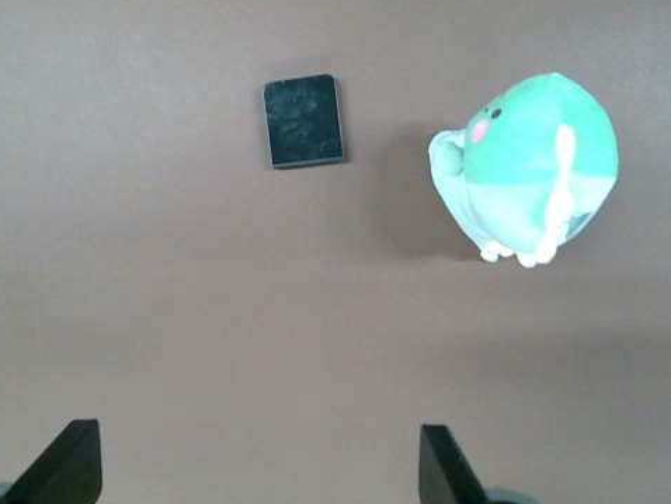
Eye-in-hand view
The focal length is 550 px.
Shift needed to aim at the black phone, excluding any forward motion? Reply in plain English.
Move 1.6 cm to the right and 14.9 cm up.

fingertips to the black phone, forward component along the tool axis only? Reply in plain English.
Something like 39.3 cm.

